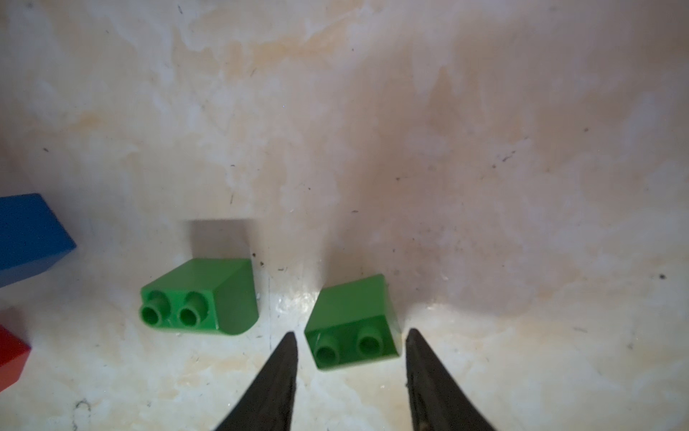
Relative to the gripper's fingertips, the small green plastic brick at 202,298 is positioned 5.6 centimetres to the left, 1.9 centimetres up and 0.5 centimetres forward.
